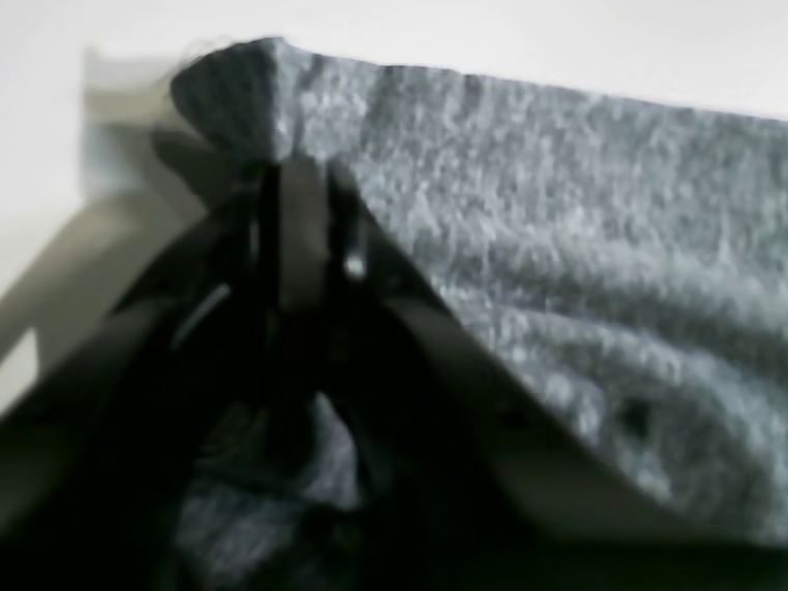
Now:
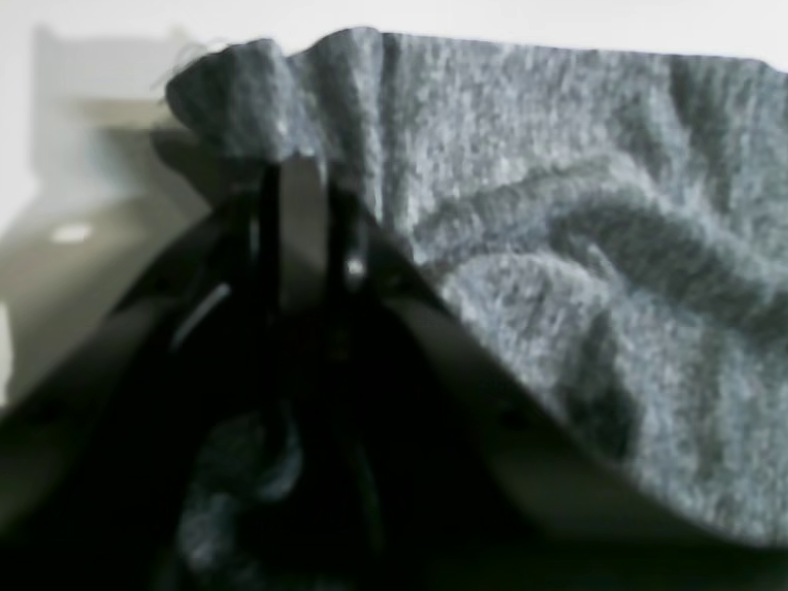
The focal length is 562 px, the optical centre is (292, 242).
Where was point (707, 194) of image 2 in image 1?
out of view
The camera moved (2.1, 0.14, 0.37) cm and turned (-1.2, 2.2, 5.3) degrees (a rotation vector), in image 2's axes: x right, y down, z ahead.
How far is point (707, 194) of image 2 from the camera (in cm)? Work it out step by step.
Match in image 1: out of view, so can't triangulate
Estimated depth ≈ 15.8 cm
